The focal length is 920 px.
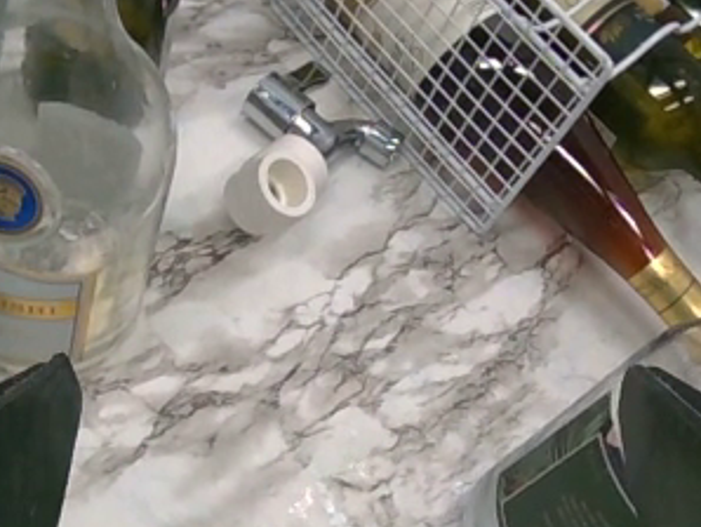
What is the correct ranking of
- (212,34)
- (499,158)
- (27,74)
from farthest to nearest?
(212,34), (499,158), (27,74)

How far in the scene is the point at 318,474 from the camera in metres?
0.43

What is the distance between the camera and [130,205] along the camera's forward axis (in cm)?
32.4

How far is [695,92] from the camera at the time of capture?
0.54m

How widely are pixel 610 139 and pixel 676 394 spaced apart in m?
0.45

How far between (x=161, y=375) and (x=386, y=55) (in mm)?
217

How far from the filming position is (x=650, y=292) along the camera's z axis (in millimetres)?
495

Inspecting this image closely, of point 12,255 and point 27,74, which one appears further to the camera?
point 12,255

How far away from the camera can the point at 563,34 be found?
1.520 feet

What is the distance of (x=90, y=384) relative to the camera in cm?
42.0

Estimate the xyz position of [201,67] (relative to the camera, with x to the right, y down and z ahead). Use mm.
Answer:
(-85, -112, 532)

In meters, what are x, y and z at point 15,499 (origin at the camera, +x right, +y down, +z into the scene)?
(-0.046, 0.032, 0.127)

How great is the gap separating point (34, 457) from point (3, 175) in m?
0.18

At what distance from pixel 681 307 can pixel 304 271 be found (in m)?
0.20

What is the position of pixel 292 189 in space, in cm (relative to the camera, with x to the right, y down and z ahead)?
(-2.8, -3.6, 45.7)

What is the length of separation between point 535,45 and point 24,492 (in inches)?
14.05

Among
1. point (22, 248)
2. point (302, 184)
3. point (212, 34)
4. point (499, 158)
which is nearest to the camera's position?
point (22, 248)

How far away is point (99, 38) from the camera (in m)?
0.28

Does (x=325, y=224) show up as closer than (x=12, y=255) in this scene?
No

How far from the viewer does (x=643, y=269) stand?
0.49 m

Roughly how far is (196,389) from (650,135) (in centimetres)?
30.1

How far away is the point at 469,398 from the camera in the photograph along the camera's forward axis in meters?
0.47

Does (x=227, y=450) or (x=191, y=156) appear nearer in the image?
(x=227, y=450)
